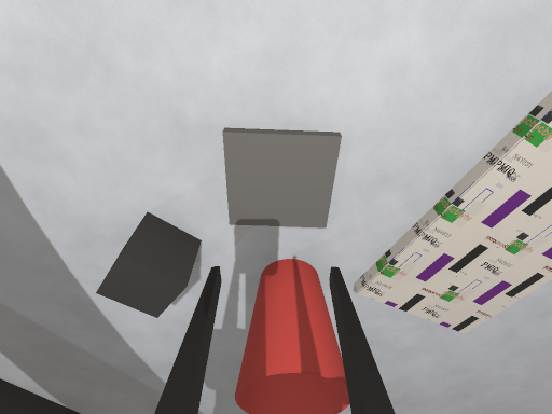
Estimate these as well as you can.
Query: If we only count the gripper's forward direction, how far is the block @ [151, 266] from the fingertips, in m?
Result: Around 0.076 meters to go.
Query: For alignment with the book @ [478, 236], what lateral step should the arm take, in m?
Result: My estimate is 0.167 meters to the right.
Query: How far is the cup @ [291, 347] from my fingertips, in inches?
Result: Distance is 4.4 inches.
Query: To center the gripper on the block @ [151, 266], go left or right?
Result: I'm going with left.
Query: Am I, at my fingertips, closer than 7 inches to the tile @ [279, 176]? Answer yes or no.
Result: Yes
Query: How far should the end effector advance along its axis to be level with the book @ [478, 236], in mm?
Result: Approximately 110 millimeters.
